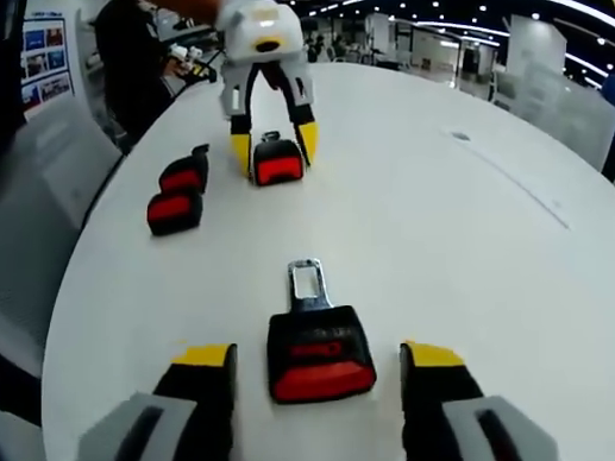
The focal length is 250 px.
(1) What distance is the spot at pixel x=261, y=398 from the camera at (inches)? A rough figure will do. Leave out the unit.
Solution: 4
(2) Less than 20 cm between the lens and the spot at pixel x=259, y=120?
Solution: No.
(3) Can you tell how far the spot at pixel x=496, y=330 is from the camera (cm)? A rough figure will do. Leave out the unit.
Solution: 12
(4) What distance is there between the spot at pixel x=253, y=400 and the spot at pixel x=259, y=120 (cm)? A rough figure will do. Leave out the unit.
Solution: 45
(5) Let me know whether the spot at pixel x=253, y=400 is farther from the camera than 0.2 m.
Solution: No.
